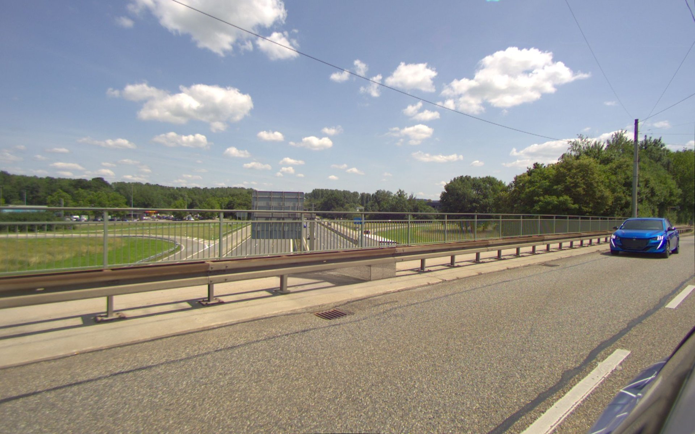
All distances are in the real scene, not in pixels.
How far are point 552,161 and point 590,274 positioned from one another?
47.1 meters

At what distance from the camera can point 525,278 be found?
27.2ft

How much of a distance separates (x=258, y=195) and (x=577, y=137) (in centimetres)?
7174

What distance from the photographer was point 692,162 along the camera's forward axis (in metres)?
70.8

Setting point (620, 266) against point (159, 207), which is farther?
point (620, 266)

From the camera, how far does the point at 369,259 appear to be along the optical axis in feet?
23.7

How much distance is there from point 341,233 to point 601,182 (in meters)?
38.2

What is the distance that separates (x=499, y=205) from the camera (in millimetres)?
49269

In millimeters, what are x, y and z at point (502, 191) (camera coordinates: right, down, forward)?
(21055, -2669, 47296)

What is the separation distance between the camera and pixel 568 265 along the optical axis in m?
10.7

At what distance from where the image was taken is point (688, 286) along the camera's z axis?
7492mm

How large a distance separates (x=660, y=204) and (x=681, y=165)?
88.9ft

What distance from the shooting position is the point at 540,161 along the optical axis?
160 ft

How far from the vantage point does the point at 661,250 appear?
12.8 metres

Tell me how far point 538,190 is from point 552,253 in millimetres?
30711

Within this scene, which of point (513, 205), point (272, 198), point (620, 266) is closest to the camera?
point (620, 266)

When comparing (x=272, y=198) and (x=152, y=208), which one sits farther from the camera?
(x=272, y=198)

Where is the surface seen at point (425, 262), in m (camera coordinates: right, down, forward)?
(2.05, 1.18, 8.98)

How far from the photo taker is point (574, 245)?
15.9 metres

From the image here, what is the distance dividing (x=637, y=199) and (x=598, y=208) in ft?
23.6

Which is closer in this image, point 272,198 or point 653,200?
point 272,198

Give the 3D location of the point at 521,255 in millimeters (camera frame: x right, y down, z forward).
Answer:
(5994, 1389, 12053)

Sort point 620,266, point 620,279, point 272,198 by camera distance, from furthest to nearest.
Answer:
point 272,198
point 620,266
point 620,279
